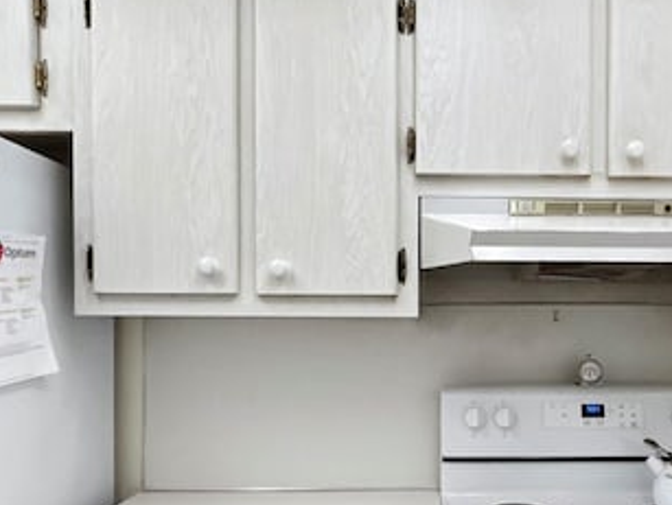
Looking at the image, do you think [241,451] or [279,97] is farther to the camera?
[241,451]

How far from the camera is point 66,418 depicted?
59.6 inches

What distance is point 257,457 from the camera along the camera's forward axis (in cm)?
173

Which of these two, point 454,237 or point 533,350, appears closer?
point 454,237

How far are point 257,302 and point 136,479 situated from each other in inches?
27.6

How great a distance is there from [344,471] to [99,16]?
48.8 inches

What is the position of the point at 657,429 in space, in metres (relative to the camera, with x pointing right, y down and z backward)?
(0.85, 0.47, -1.50)

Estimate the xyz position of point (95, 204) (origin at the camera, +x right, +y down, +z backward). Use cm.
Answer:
(-51, -9, -148)

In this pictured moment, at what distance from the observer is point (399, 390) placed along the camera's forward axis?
1.71m

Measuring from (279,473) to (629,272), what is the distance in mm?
1118

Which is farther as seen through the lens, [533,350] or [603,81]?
[533,350]

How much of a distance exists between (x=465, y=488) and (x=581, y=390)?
407 millimetres

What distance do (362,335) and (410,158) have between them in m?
0.54

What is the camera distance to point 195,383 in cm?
177

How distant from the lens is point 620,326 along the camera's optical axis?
1662mm

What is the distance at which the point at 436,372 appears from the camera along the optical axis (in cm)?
170

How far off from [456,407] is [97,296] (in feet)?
2.95

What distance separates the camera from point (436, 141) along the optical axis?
1.41m

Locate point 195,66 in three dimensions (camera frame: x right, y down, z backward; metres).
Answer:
(-0.29, -0.40, -1.48)

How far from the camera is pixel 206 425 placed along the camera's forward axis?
1.76 m

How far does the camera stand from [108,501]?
1710 millimetres
